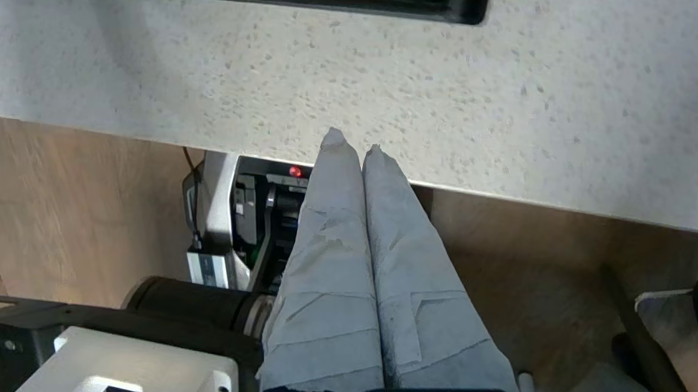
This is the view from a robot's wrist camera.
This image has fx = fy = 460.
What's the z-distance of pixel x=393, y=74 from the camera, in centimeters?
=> 26.0
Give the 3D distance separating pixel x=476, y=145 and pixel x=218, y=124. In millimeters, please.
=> 161
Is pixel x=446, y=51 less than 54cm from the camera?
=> Yes
